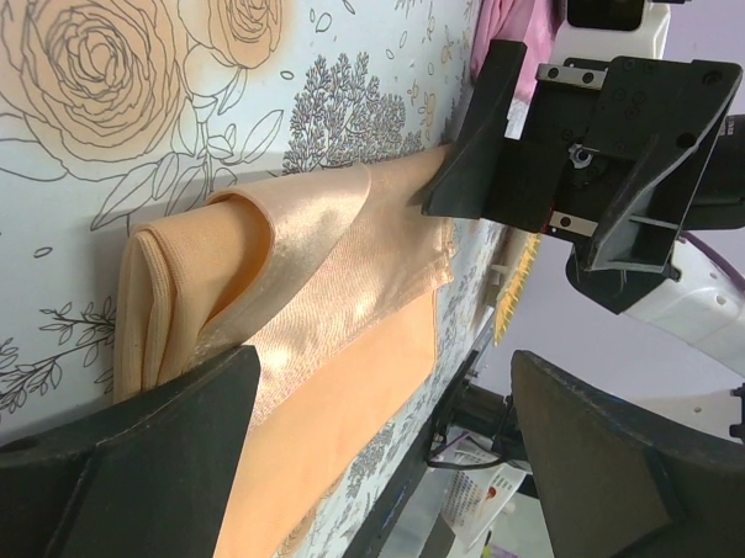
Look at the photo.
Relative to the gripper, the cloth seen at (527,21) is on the right.
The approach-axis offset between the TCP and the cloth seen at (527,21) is 23 cm.
